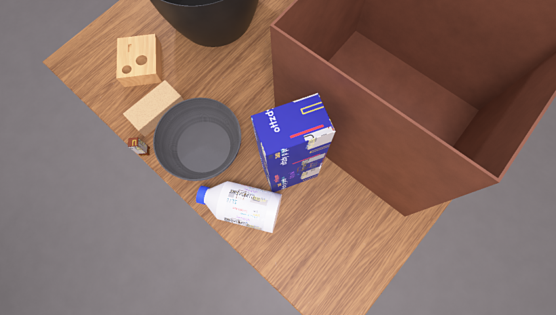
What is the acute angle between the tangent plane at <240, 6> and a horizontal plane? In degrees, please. 84
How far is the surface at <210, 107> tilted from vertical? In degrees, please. 25
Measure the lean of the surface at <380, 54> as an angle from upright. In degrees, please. 90
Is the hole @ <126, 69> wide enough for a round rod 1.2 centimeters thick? Yes
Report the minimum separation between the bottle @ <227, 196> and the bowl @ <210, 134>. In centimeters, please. 0.8
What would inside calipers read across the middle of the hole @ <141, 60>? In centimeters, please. 2.3
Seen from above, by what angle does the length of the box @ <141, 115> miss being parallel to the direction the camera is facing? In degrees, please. 49
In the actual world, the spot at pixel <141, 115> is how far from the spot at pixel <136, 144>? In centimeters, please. 6.9
